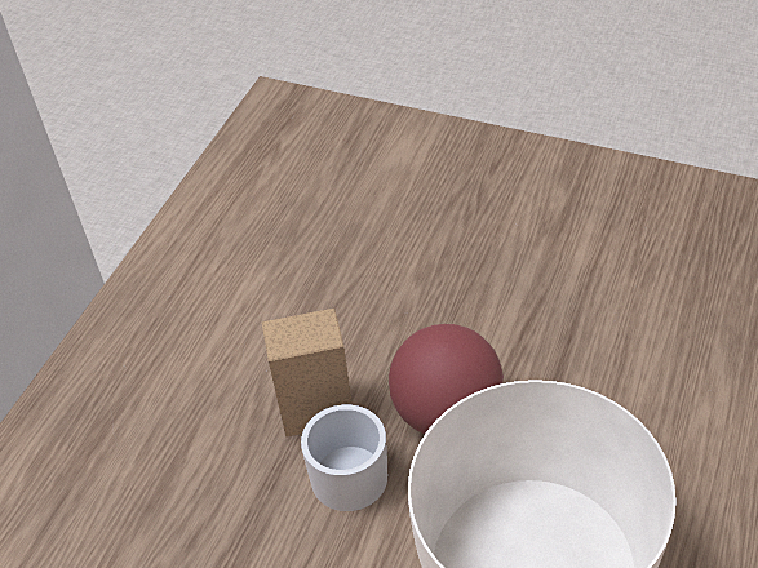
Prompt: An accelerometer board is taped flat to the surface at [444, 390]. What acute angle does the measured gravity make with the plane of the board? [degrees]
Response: 43

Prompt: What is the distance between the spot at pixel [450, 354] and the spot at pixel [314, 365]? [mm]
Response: 76

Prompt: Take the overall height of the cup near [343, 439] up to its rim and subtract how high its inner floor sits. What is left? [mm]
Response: 36

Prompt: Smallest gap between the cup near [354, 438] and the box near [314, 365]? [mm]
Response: 14

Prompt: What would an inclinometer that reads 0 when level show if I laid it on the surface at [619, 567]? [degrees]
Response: 0

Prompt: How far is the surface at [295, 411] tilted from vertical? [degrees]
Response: 0

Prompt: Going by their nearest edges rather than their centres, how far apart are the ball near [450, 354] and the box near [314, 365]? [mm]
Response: 23

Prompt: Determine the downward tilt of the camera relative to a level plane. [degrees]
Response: 47

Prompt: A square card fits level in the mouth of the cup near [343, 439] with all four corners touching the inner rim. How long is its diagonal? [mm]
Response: 40

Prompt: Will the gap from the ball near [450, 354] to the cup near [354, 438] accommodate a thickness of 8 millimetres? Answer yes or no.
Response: Yes.

